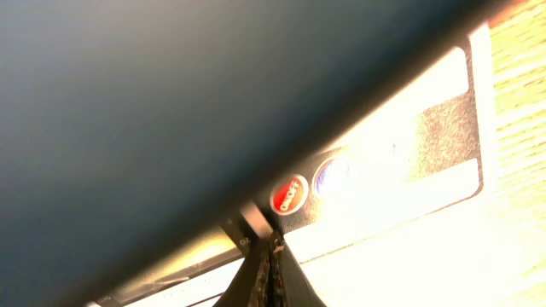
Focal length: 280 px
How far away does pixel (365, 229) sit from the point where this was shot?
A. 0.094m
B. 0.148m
A

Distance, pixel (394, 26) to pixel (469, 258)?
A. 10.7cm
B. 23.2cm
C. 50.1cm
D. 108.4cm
A

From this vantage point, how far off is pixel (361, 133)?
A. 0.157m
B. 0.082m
B

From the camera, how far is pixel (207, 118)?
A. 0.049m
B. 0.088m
B

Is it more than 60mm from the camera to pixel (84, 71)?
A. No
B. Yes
B

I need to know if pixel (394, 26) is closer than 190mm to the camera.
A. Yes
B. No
A

